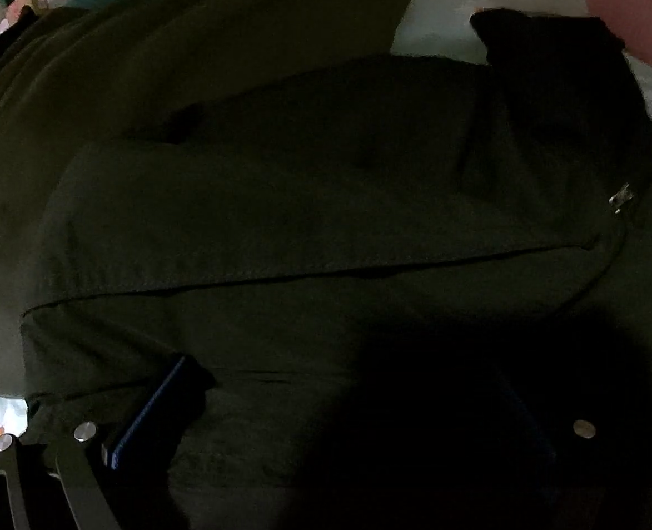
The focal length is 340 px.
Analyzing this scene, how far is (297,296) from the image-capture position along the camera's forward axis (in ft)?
0.394

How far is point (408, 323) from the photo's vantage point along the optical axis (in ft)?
0.387

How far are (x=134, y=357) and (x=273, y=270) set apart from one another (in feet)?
0.232

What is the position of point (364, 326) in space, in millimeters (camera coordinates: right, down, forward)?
(13, 21, 118)

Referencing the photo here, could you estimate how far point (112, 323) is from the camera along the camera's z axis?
121 mm

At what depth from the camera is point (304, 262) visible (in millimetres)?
114

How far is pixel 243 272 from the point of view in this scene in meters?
0.113

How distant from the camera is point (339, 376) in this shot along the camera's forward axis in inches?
4.62

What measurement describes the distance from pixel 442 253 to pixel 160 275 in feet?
0.324

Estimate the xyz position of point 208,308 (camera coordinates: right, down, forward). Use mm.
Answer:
(-43, 16, 120)

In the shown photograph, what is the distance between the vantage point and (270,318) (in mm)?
119

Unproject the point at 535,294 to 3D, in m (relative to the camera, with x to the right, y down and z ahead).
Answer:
(0.080, 0.011, 0.114)

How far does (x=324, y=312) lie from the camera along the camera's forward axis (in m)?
0.119

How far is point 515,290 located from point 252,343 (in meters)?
0.099

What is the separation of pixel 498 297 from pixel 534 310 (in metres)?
0.017

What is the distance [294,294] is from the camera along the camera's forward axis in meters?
0.120
